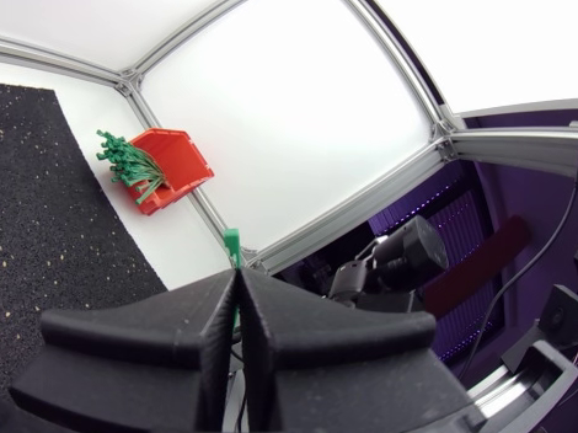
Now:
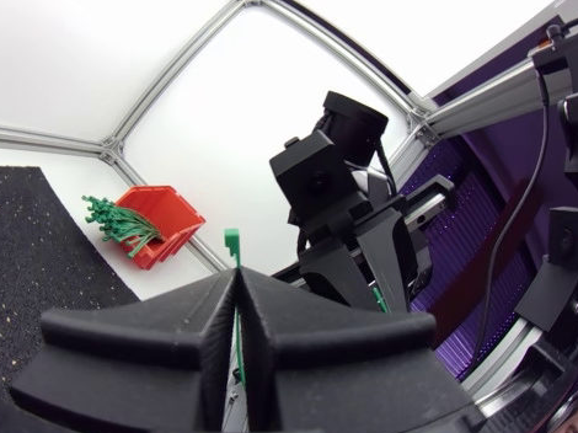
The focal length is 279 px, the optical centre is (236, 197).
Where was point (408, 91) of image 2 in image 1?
[441, 102]
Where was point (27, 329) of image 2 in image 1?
[24, 275]
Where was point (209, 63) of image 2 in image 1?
[251, 16]
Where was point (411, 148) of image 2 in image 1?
[429, 156]
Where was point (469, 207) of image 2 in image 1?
[458, 221]
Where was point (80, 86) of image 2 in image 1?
[113, 12]
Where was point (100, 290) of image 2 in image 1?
[101, 235]
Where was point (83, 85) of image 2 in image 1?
[116, 11]
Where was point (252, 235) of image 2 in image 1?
[255, 200]
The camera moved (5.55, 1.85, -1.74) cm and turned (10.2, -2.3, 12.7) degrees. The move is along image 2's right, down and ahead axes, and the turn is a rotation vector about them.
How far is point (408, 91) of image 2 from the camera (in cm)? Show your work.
Match in image 1: (441, 102)
Lens distortion: too large to triangulate
Estimated depth ≈ 66.8 cm
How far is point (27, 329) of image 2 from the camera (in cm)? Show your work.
Match in image 1: (24, 275)
Lens distortion: too large to triangulate
Estimated depth ≈ 24.8 cm
